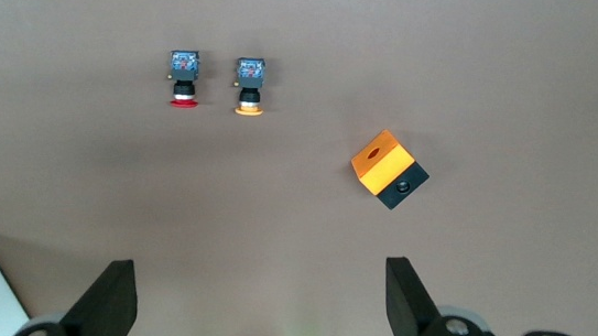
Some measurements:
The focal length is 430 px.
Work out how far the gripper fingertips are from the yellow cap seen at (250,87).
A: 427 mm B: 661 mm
A
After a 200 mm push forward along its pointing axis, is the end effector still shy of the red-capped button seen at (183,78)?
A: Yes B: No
A
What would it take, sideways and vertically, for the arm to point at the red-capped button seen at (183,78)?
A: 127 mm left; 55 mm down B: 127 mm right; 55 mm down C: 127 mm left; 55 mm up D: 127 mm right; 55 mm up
C
